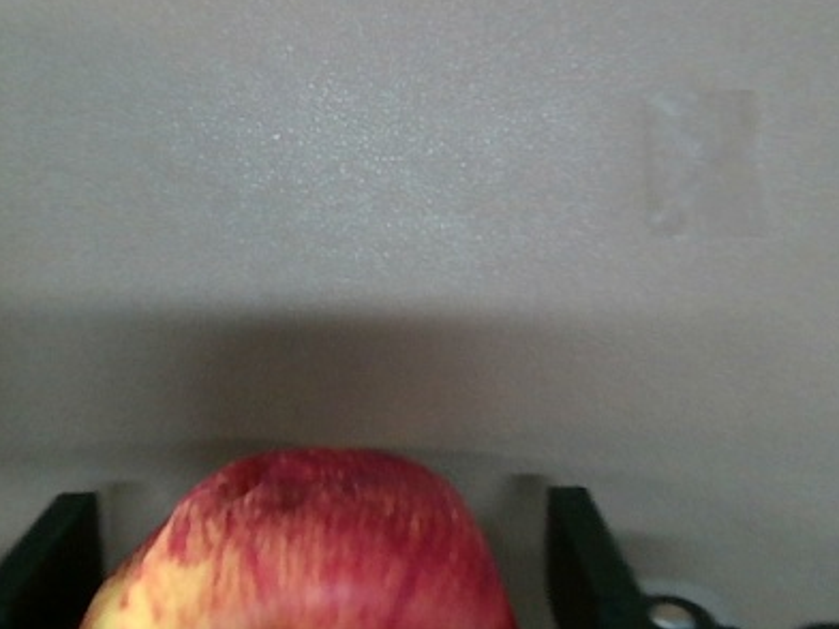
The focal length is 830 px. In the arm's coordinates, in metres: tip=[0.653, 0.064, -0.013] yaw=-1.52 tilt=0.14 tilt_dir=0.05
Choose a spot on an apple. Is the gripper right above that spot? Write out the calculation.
Apple: pixel (317, 576)
Going straight down, the gripper lands at: (327, 515)
Offset right in the picture: about 0.002 m
Offset up in the picture: about 0.009 m (measured parallel to the ground, though from here the point appears below the landing spot)
Picture right, in the arm's axes = (cos(yaw), sin(yaw)) = (cos(-1.52), sin(-1.52)) = (0.051, -0.999)
Picture up, in the arm's axes = (-sin(yaw), cos(yaw)) = (0.999, 0.051)
Move = offset right * picture right + offset up * picture up = 0.002 * (0.051, -0.999) + 0.009 * (0.999, 0.051) = (0.009, -0.002) m
Target = tip + move = (0.653, 0.064) + (0.009, -0.002) = (0.662, 0.062) m
Distance to move = sqrt(0.009^2 + (-0.002)^2) = 0.009 m
Lined up (within 0.02 m)? 0.009 < 0.02, so yes
